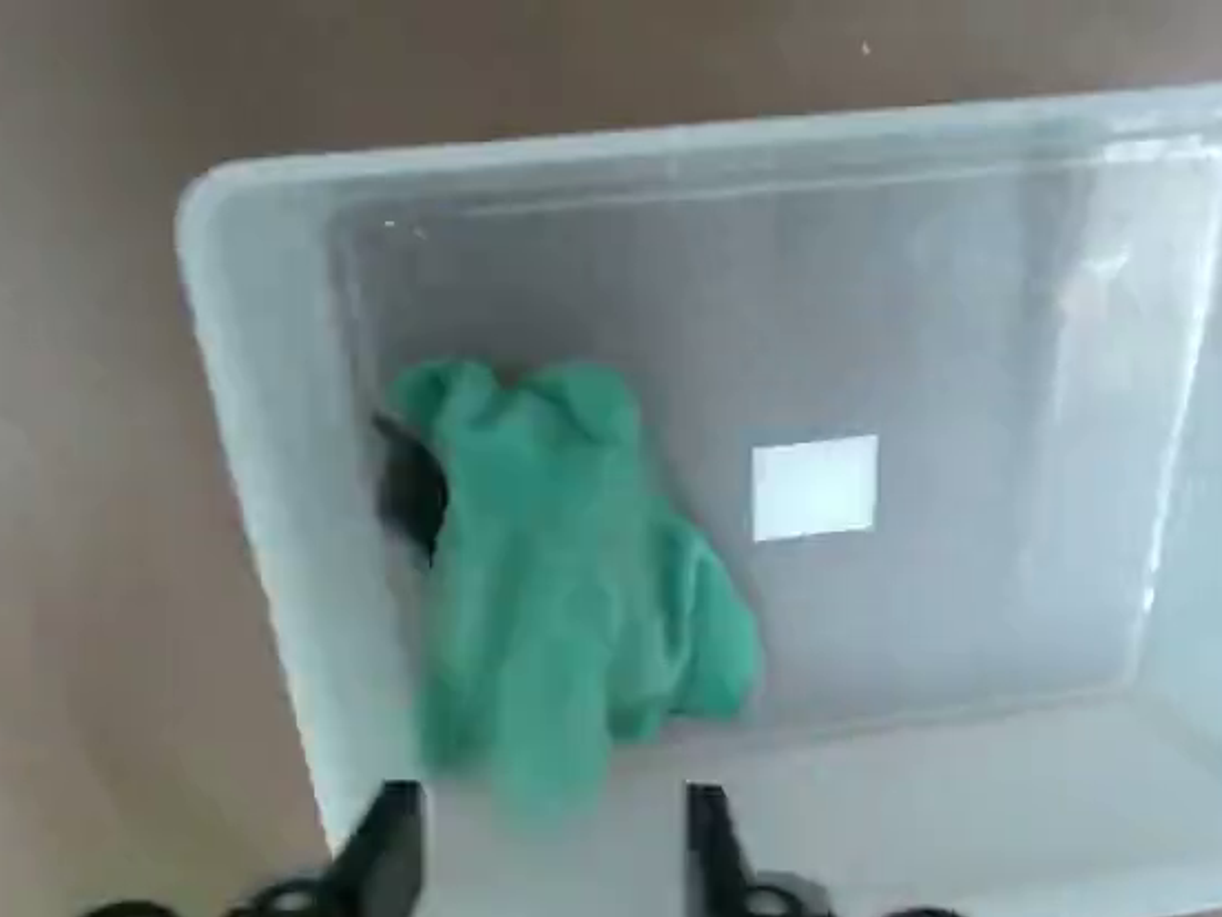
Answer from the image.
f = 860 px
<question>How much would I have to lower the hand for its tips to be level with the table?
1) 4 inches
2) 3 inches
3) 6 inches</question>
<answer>3</answer>
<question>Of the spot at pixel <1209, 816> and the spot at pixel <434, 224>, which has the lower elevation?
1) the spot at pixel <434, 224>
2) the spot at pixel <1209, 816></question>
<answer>1</answer>
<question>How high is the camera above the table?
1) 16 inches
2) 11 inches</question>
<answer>2</answer>
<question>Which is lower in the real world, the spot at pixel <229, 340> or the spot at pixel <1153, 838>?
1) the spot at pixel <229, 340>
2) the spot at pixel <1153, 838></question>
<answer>2</answer>
